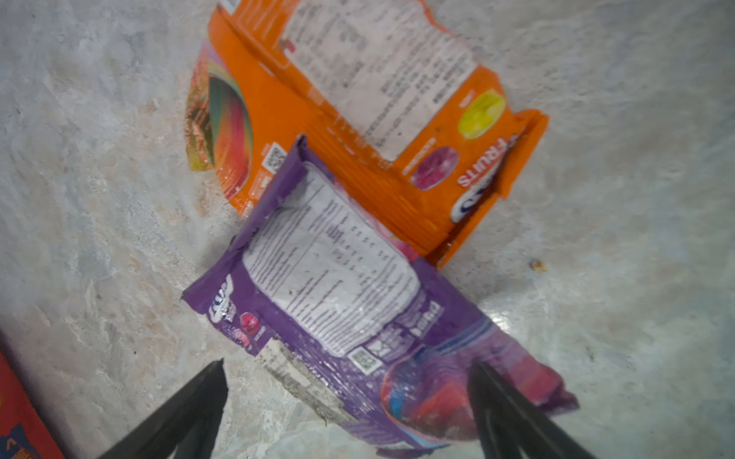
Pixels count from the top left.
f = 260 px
Would it be wrong to say the small crumb at (537,265) is in the left half of the picture?
(1) yes
(2) no
-> 1
If this photo were rotated 90 degrees counterclockwise, would the small crumb at (537,265) end up below or above the orange snack packet at (412,126)?
(1) below
(2) above
-> 2
If this photo were turned upside down, which would then appear lower in it: the orange snack packet at (412,126) or the purple packet at (322,293)?
(1) the purple packet
(2) the orange snack packet
-> 2
